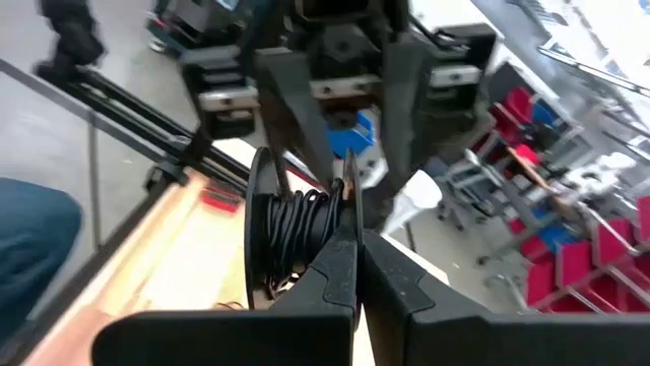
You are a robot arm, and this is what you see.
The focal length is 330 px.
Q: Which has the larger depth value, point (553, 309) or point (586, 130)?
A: point (586, 130)
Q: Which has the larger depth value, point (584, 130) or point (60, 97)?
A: point (584, 130)
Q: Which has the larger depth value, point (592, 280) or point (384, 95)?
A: point (592, 280)
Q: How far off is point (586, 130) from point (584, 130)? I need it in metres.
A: 0.03 meters
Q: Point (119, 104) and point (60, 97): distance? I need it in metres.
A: 1.27 meters
